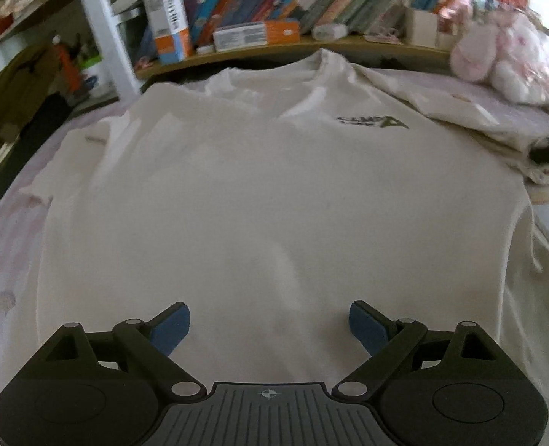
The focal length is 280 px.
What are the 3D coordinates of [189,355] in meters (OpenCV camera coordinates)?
(-0.049, 0.076, 0.148)

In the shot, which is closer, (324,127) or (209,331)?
(209,331)

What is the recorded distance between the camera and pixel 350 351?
140 mm

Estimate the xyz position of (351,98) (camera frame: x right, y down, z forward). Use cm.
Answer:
(9.5, -15.3, 32.0)

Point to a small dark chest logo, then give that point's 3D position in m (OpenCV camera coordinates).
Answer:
[374, 120], at (0.110, -0.112, 0.286)

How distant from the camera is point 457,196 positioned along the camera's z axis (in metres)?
0.21

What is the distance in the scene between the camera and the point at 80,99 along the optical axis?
0.50 metres

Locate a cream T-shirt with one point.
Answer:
[269, 187]

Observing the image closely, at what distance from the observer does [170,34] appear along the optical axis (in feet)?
1.25

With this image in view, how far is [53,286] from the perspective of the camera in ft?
0.62

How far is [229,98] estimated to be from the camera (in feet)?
1.17

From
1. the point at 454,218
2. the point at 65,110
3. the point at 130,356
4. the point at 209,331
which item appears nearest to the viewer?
the point at 130,356

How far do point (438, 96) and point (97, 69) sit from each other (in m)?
0.62

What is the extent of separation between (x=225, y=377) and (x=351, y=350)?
0.231ft

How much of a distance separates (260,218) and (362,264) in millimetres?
81

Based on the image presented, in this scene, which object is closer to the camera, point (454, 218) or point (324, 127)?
point (454, 218)

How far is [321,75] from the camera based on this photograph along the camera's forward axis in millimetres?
360

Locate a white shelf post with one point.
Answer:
(105, 35)

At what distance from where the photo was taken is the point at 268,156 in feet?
0.86

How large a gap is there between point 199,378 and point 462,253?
0.19 meters
